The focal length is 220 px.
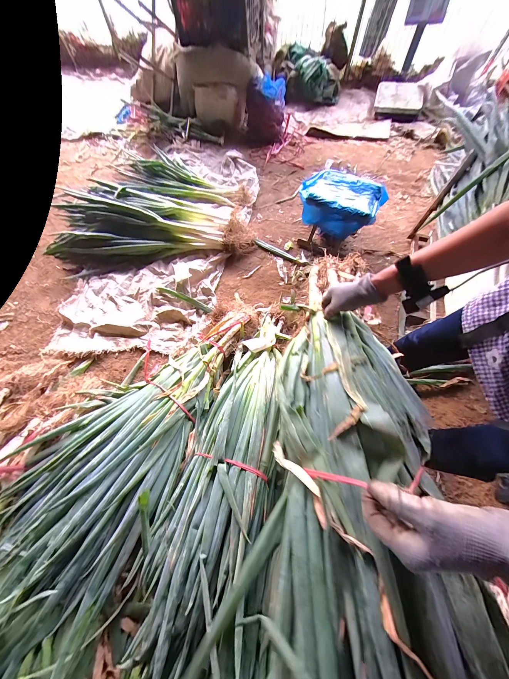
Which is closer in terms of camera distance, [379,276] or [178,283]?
[379,276]

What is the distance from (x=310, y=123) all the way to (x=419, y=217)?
61.59 inches

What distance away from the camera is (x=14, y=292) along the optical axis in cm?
116.9

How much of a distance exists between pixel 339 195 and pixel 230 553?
4.467ft

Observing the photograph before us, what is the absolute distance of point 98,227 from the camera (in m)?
1.217

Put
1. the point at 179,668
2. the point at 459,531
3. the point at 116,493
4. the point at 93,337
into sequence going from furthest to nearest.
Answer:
the point at 93,337 → the point at 116,493 → the point at 179,668 → the point at 459,531

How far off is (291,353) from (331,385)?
0.558 ft

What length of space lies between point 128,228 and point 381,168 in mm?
1762

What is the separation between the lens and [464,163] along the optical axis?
897 mm

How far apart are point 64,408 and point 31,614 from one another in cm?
50.3

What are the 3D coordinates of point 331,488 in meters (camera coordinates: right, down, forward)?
(0.115, 0.220, 0.333)

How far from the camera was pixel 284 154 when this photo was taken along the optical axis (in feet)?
5.728

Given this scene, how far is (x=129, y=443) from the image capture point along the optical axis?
2.172 feet

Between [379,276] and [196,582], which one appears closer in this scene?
[379,276]

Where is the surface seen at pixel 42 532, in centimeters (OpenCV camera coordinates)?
(-52.2, 47.4, 55.2)

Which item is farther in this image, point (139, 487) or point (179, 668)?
point (139, 487)

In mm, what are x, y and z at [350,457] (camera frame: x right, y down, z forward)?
(140, 172, 327)

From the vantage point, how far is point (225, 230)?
1.237 m

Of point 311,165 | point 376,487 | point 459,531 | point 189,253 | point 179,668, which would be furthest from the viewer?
point 311,165

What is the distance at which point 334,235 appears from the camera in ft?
4.033

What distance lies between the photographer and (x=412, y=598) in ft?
0.848

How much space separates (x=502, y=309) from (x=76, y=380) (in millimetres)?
1331

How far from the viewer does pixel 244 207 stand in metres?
1.397
